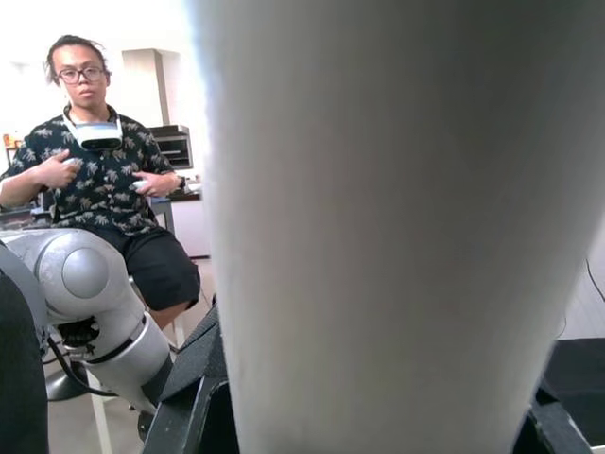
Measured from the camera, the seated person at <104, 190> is 1.149m away.
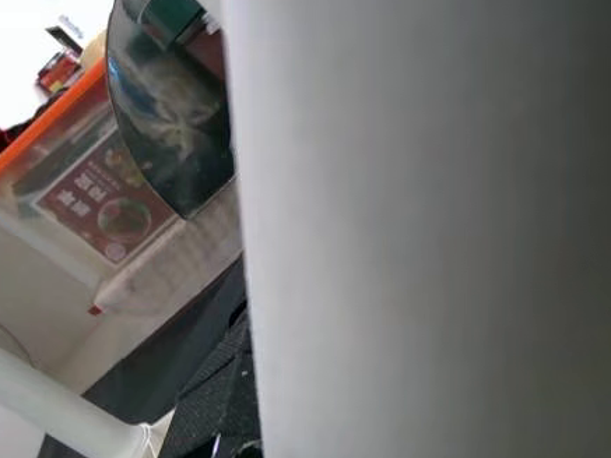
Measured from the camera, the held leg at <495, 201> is 0.042m away.
